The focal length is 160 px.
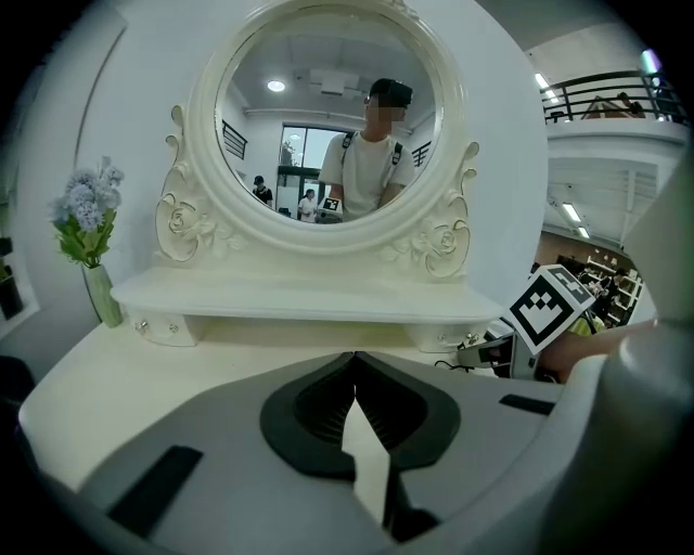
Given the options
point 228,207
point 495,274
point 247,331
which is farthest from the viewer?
point 495,274

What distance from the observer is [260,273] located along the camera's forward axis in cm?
27.7

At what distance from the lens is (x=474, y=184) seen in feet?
0.910

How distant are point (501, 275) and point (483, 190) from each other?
30.0cm

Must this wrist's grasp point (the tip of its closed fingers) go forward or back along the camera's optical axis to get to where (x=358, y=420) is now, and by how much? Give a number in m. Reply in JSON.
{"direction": "forward", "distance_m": 0.042}

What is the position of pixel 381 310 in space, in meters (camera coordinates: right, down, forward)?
(0.043, 0.048, 0.217)

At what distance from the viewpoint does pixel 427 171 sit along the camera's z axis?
0.267 m

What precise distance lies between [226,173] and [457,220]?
0.443 meters

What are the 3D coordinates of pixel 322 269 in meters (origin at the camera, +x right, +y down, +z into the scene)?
(-0.049, -0.010, 0.296)

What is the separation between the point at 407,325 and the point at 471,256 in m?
0.231

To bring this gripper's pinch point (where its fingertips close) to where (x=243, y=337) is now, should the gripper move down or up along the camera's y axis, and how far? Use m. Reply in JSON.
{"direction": "down", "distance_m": 0.054}

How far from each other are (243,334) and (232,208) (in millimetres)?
213

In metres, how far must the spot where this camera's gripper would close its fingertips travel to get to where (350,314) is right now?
0.096

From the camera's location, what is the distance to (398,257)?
12.33 inches

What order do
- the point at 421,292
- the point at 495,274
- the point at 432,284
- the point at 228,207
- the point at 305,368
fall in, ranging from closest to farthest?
1. the point at 305,368
2. the point at 228,207
3. the point at 421,292
4. the point at 432,284
5. the point at 495,274

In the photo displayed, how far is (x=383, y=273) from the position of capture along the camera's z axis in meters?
0.320

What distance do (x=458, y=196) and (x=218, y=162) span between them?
440 mm

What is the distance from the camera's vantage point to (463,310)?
24.3 cm

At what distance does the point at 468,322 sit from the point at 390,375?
0.232 meters

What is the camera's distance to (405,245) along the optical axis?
306mm

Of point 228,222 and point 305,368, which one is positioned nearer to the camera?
point 305,368

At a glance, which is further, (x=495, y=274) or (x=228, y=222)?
(x=495, y=274)

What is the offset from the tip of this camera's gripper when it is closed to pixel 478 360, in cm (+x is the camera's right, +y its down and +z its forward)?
(17.2, 6.6, 6.8)

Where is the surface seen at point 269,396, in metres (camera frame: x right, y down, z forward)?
(-0.034, 0.052, 0.056)

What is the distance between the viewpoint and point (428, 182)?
26.2cm

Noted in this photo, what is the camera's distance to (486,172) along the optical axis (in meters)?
0.277

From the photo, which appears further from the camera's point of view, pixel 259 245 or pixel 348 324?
pixel 348 324
